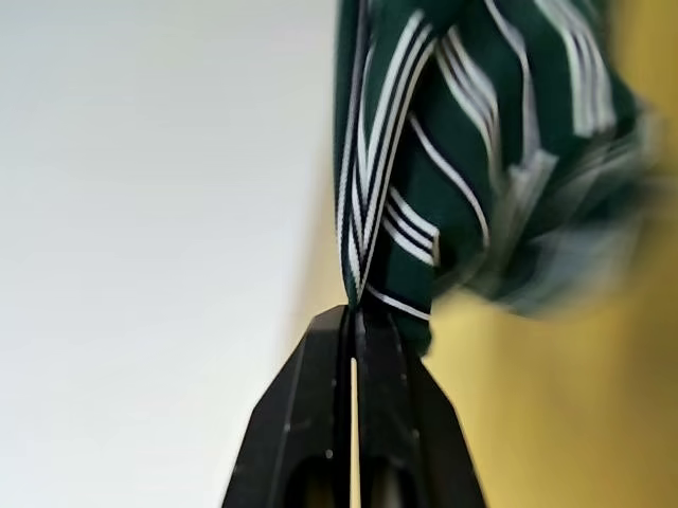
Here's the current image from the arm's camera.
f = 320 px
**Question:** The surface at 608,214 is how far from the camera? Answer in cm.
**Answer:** 12.2

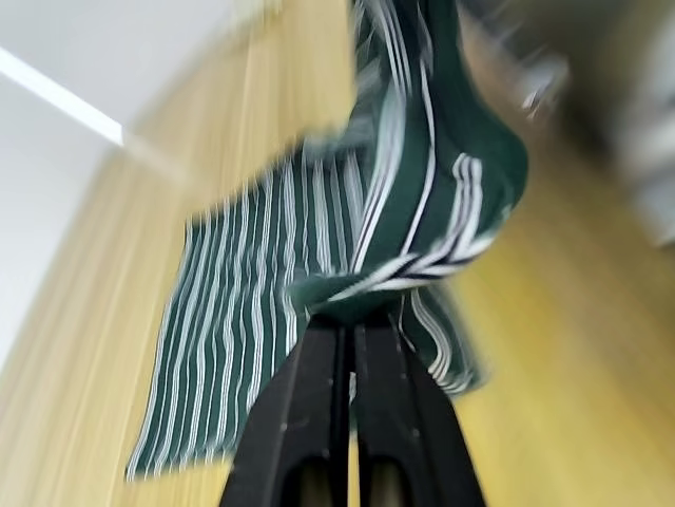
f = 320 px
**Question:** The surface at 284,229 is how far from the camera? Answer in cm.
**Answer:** 28.8

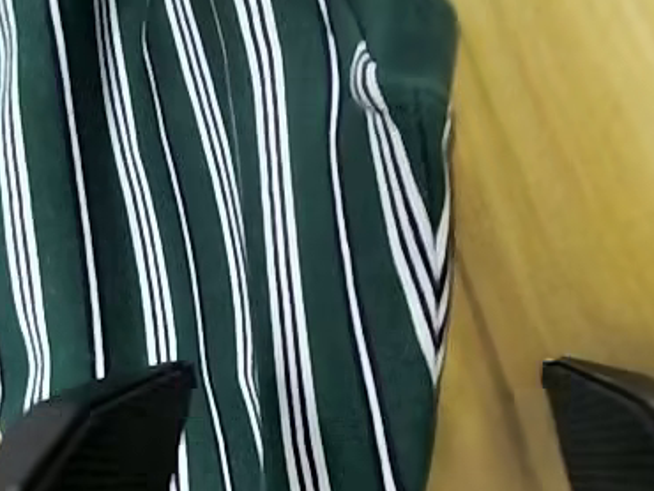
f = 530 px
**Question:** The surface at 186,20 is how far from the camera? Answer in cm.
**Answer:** 17.3

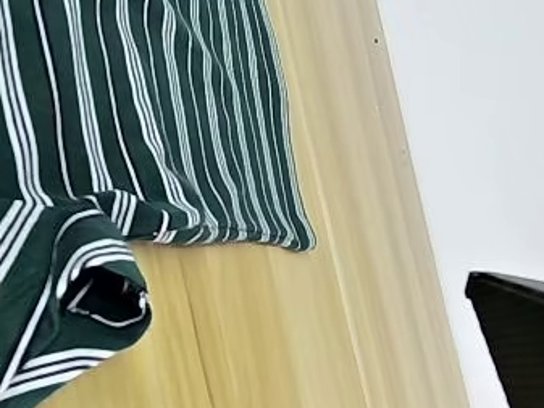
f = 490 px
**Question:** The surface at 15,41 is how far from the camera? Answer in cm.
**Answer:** 18.2

